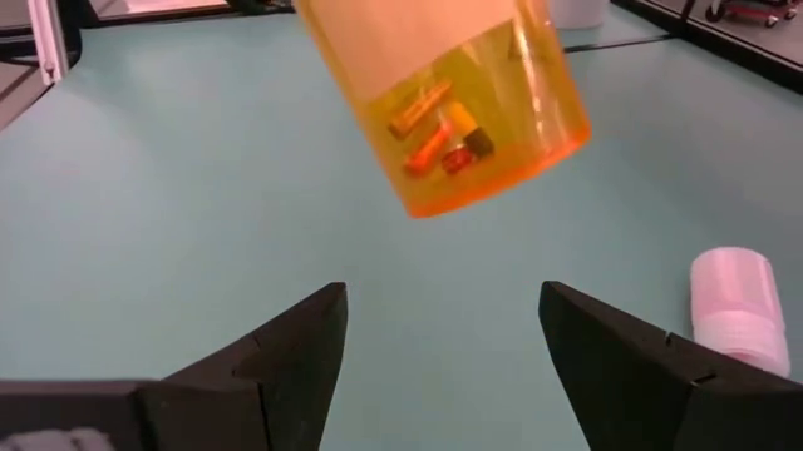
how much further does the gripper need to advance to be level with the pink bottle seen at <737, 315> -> about 6.1 cm
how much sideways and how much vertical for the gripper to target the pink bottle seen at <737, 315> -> right by 14.0 cm / down by 4.5 cm
